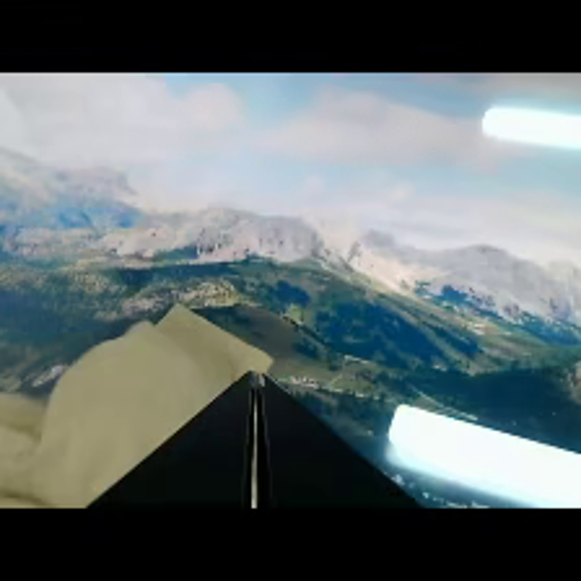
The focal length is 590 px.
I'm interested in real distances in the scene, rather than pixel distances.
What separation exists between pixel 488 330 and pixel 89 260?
1.596 ft

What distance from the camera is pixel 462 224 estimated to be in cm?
68.9

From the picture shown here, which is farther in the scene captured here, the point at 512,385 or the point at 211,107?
the point at 211,107

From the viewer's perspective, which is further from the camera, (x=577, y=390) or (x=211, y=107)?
(x=211, y=107)

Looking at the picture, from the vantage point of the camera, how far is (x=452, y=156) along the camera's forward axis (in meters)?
0.750

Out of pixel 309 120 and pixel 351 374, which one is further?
pixel 309 120

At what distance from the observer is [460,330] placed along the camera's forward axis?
61.2 centimetres

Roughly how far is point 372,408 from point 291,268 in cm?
20.3

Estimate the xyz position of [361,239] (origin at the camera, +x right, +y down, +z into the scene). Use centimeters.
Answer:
(13.0, -9.8, 70.4)

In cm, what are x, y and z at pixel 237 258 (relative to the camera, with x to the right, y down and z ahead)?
(-1.8, -7.8, 72.4)

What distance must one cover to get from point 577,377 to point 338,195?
1.132 feet

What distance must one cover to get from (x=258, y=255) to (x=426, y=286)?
0.201 m

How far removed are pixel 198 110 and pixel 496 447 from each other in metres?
0.644

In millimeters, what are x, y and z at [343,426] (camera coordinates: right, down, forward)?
(88, 101, 573)

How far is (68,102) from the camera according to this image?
976mm

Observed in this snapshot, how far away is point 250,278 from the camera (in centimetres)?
70.2

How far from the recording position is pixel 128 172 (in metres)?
0.851

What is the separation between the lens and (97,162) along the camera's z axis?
0.877 meters

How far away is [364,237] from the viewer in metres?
0.706

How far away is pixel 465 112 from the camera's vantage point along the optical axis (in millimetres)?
792

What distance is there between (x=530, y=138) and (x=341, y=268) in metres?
0.300
